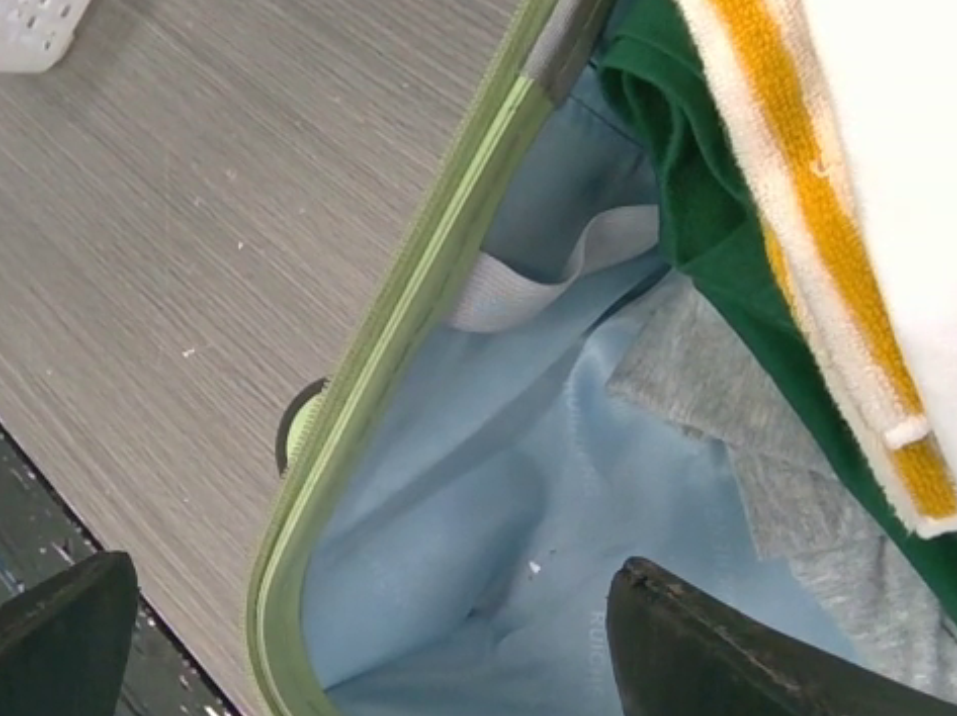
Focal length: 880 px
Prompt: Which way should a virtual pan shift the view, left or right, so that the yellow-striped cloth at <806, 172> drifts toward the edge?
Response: left

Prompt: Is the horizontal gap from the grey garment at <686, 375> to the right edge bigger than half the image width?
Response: no

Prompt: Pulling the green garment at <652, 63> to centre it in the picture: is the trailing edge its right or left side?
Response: right

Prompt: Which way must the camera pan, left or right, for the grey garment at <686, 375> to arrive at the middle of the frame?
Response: right

